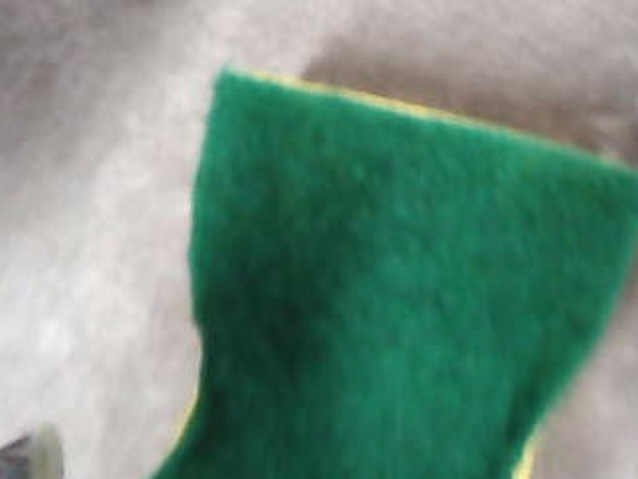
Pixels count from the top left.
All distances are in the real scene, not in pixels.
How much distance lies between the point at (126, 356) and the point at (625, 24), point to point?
about 10.8 cm
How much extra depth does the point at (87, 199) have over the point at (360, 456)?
about 4.2 cm
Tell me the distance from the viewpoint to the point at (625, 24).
about 15.3 cm
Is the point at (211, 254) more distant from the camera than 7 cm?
yes
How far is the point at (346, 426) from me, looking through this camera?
about 12.9 cm
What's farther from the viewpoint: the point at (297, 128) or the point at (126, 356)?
the point at (126, 356)
